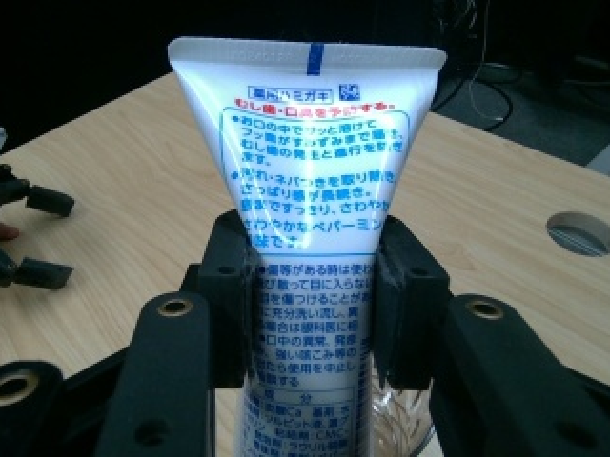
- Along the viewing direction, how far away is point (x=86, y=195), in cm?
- 42.1 cm, roughly.
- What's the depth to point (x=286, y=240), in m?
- Point (x=286, y=240) sits about 0.085 m away.
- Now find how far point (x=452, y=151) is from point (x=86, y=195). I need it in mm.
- Somewhere around 384 mm.
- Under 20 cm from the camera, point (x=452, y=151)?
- no
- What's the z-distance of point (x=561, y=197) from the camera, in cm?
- Around 38.1 cm.
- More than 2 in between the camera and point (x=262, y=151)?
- yes
